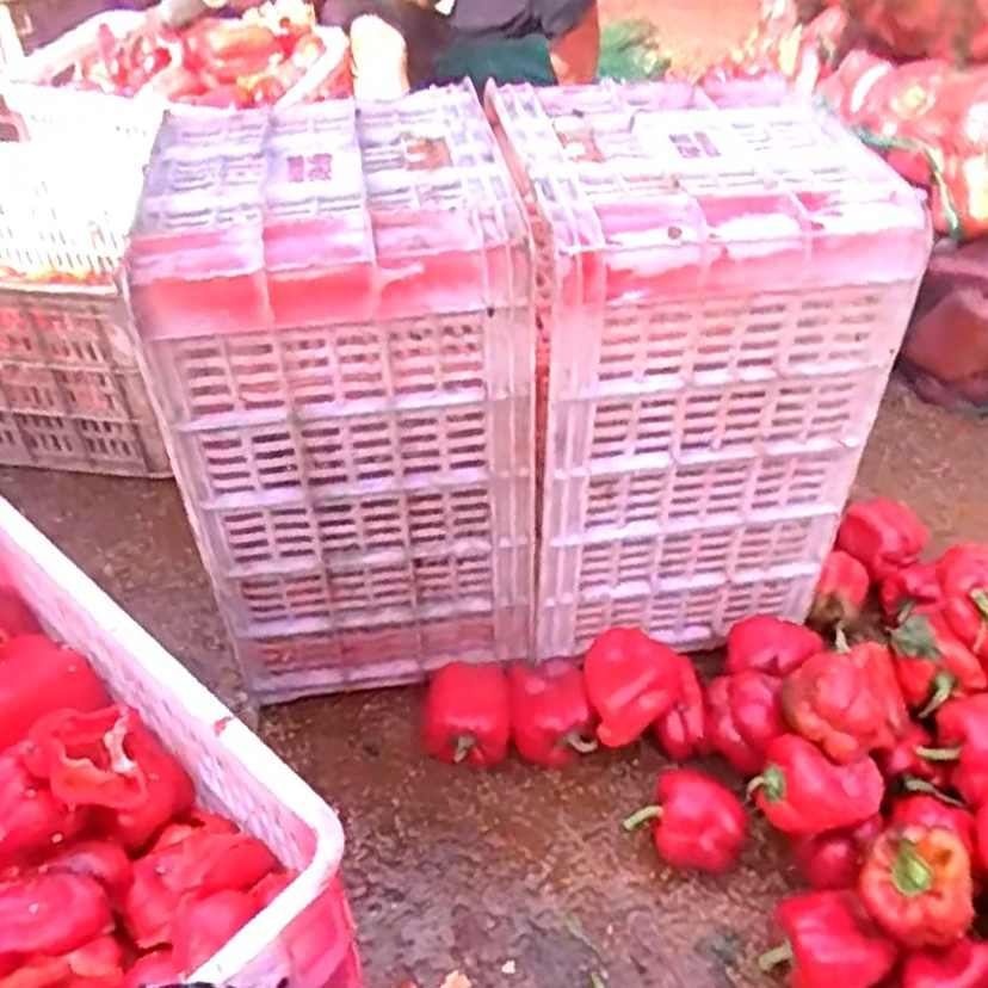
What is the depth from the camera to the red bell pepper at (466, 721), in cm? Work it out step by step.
Edge pixels: (477, 664), (477, 767)
Physical size parallel to the image plane ≈ 10.0 cm
Size in pixels = 767 - 664 = 103 px
Focal length ≈ 950 px
Depth = focal length · physical size / size in pixels = 950 · 10.0 / 103 = 92.2 cm
